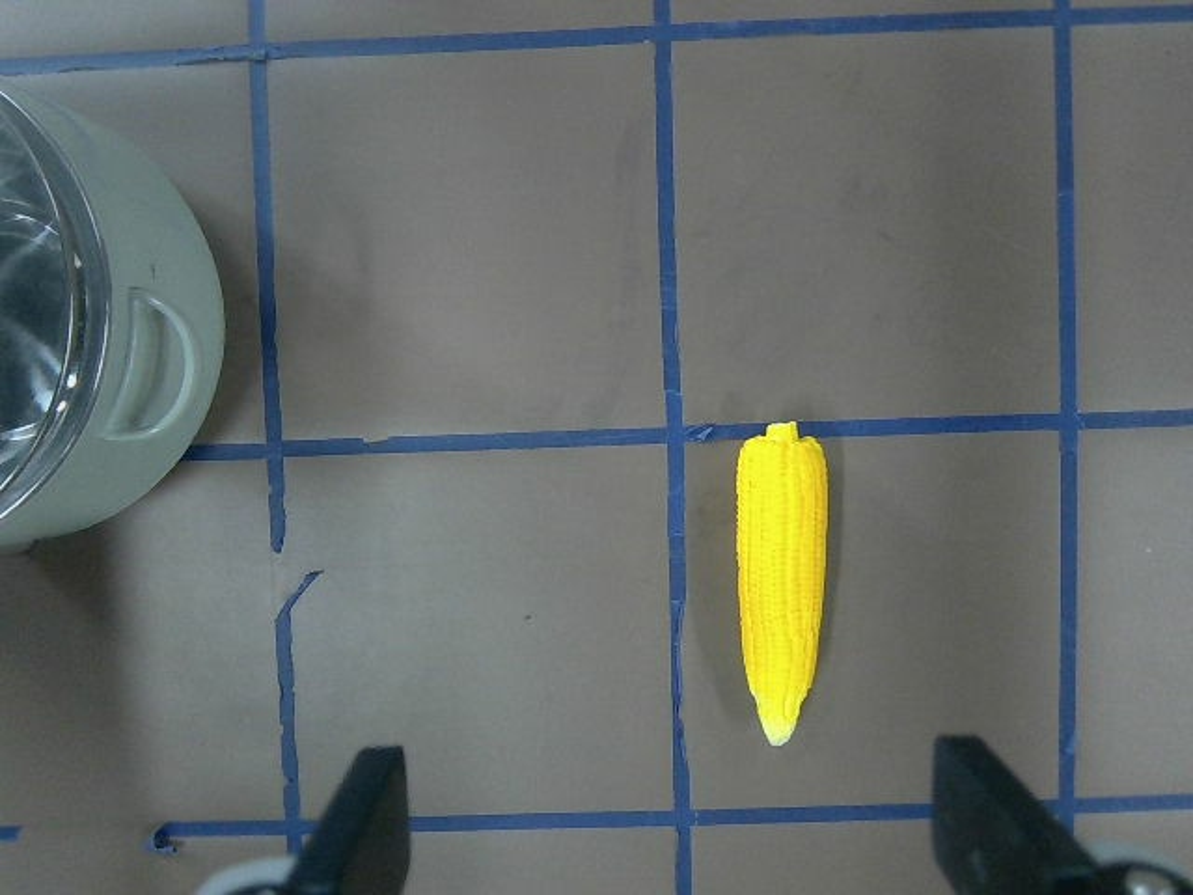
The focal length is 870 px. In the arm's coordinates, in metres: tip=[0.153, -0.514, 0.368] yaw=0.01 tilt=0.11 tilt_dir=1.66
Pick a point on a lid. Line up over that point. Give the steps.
Lid: at (47, 187)
Spot straight below the gripper: (632, 551)
Gap right in the image ~ -0.263 m
Gap up in the image ~ 0.187 m
Image right, in the arm's axes = (cos(yaw), sin(yaw)) = (cos(0.01), sin(0.01)) = (1.000, 0.010)
Image up, in the arm's axes = (-sin(yaw), cos(yaw)) = (-0.010, 1.000)
Move = gap right * image right + gap up * image up = -0.263 * (1.000, 0.010) + 0.187 * (-0.010, 1.000) = (-0.265, 0.184) m
New position = tip + move = (0.153, -0.514) + (-0.265, 0.184) = (-0.112, -0.330) m
Length of the move = sqrt((-0.265)**2 + 0.184**2) = 0.323 m
Lined up before moving (within 0.02 m)? 0.323 >= 0.02, so no
